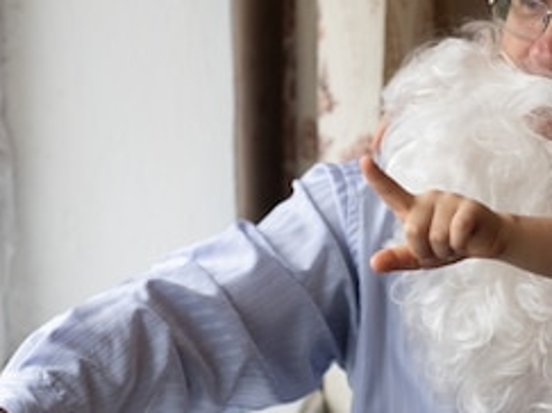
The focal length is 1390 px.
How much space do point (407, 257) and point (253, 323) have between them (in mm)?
462

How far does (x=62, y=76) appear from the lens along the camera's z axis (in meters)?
1.77

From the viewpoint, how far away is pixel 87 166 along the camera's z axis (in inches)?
70.2

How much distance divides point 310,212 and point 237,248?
0.09m

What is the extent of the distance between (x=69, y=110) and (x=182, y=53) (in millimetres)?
163

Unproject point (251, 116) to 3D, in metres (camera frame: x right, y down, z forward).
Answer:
(-0.03, -0.11, 1.75)

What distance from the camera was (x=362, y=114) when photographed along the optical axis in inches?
65.8

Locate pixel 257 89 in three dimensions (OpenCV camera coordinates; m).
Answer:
(-0.02, -0.15, 1.78)

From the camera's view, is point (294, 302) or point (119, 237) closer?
point (294, 302)

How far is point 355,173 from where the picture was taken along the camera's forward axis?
1572 mm

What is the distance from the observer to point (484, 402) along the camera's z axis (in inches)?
56.6

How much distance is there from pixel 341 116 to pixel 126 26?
0.30 meters

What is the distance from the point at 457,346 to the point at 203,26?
0.54 metres

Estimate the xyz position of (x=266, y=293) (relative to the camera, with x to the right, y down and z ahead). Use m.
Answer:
(-0.01, 0.09, 1.50)

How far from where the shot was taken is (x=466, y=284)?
1.48 meters

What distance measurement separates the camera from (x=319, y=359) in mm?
1583

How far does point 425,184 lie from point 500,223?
1.50ft

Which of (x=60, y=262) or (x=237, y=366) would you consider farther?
(x=60, y=262)

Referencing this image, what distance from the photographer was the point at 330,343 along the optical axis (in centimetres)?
157

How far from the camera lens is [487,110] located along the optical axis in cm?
151

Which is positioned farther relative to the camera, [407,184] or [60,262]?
[60,262]
